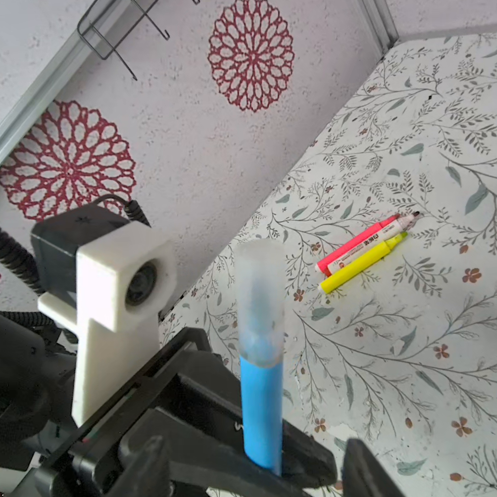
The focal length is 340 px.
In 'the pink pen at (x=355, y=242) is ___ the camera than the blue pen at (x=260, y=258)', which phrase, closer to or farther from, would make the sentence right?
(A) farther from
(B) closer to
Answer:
(A) farther from
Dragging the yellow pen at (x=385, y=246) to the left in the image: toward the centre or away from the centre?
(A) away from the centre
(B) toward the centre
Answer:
(B) toward the centre
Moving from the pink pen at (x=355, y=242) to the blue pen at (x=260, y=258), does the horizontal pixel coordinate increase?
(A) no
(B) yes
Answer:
(A) no
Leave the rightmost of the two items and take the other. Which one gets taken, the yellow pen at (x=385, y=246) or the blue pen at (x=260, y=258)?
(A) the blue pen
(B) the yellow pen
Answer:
(A) the blue pen
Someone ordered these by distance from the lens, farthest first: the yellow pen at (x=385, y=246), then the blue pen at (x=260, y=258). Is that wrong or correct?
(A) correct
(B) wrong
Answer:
(A) correct
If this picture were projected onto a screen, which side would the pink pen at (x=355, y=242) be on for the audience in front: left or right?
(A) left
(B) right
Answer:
(B) right
